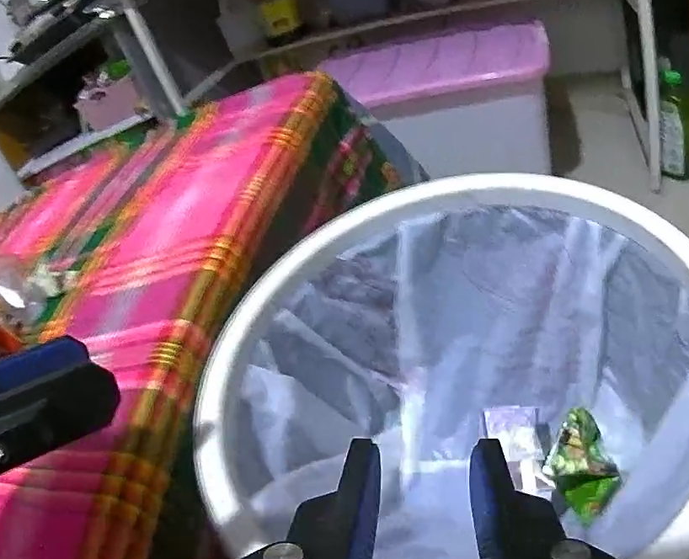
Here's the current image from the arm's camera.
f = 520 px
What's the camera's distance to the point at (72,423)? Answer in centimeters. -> Depth: 12.2 cm.
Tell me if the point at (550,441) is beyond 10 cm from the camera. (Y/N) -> Y
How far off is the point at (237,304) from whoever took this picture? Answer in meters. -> Its depth is about 0.285 m.
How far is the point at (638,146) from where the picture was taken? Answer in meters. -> The depth is 1.063 m.
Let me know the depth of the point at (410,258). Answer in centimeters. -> Around 30.7 cm.
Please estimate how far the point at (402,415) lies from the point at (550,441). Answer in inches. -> Best guess: 4.3 in.
